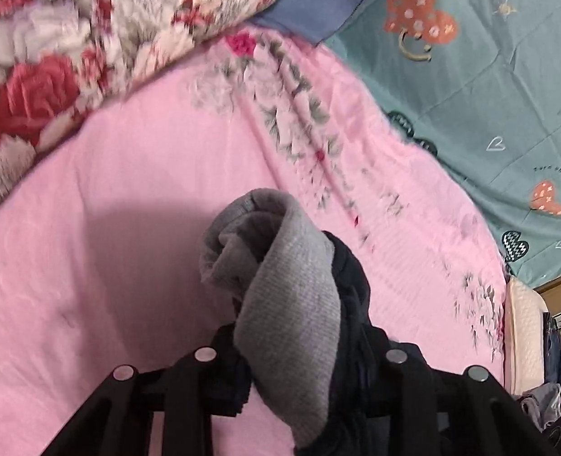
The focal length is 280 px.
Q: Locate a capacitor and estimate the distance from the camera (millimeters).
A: Not found.
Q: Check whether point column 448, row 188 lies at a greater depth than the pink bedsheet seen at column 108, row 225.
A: Yes.
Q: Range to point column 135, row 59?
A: 174 millimeters.
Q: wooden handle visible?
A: No.
